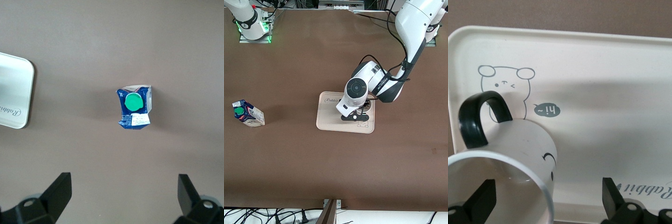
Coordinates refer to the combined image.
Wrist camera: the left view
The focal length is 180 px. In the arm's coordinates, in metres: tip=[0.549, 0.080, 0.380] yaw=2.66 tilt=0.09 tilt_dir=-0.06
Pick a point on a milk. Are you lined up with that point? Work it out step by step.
Milk: at (135, 106)
Spot straight below the gripper: (140, 127)
Error right in the image ≈ -0.008 m
Error up in the image ≈ 0.042 m
Image right, in the arm's axes = (cos(yaw), sin(yaw)) = (cos(2.66), sin(2.66)) = (-0.886, 0.463)
Image up, in the arm's axes = (-sin(yaw), cos(yaw)) = (-0.463, -0.886)
Move = error right × image right + error up × image up = -0.008 × (-0.886, 0.463) + 0.042 × (-0.463, -0.886) = (-0.012, -0.041) m
New position = tip + move = (0.549, 0.080) + (-0.012, -0.041) = (0.537, 0.039) m
Length of the move = √((-0.012)² + (-0.041)²) = 0.043 m
Lined up (within 0.02 m)? 0.043 ≥ 0.02, so no
